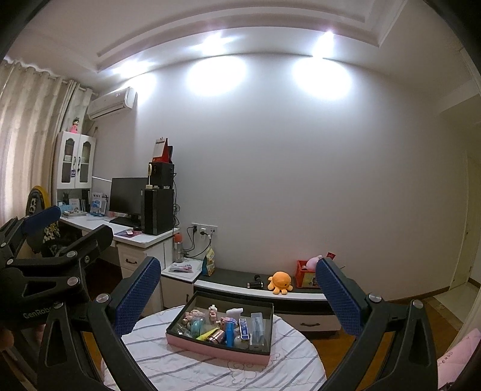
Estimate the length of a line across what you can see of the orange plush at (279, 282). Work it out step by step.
True span: about 15.2 cm
Opposite edges: (269, 282), (290, 283)
Span in pixels = sqrt((290 - 269)^2 + (283 - 282)^2) = 21 px
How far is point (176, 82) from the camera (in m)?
1.584
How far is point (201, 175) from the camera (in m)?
1.600
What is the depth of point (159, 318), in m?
0.486
